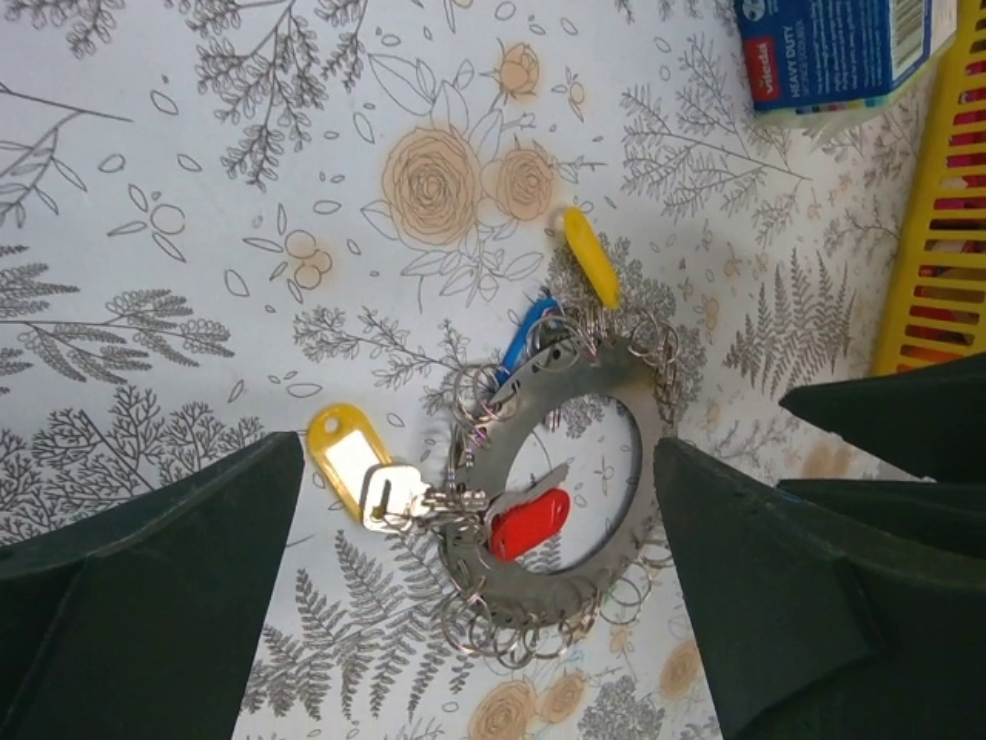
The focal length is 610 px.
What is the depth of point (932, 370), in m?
0.25
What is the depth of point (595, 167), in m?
0.25
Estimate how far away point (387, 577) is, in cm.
22.6
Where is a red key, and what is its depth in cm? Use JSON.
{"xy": [532, 523], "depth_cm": 25.8}
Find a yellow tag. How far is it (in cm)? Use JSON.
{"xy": [344, 443], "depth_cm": 20.4}
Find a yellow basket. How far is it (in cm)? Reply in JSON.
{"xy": [935, 304], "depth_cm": 41.7}
